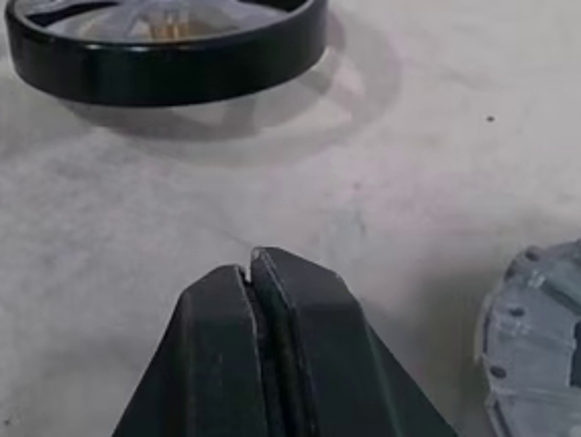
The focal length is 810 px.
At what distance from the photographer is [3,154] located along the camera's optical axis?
0.21 meters

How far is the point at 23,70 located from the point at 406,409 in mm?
160

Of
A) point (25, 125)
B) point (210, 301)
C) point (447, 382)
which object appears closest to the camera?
point (210, 301)

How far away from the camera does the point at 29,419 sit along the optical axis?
15.9cm

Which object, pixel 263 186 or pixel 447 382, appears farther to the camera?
pixel 263 186

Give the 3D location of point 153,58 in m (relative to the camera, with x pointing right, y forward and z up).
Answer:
(-0.032, 0.189, 0.038)

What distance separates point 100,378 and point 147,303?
0.02 meters

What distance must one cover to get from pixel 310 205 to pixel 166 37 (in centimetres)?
5.5

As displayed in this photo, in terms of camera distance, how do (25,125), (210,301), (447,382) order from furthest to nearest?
1. (25,125)
2. (447,382)
3. (210,301)

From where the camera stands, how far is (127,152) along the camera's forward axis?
8.28 inches

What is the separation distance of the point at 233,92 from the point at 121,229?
0.144 ft

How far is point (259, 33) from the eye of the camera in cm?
20.0

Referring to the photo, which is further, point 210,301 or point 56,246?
point 56,246

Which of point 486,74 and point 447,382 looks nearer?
point 447,382

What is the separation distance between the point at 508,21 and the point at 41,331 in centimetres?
15.8

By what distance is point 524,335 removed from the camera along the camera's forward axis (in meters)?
0.15

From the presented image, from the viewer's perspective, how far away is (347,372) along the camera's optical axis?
0.232 ft

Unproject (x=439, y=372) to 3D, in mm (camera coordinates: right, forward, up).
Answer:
(29, 167, -31)

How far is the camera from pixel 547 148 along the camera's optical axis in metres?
0.21

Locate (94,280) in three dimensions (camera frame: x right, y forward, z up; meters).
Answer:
(-0.045, 0.183, -0.014)

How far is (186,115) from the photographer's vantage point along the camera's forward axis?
0.22 meters

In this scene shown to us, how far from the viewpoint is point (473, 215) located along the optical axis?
0.20 meters
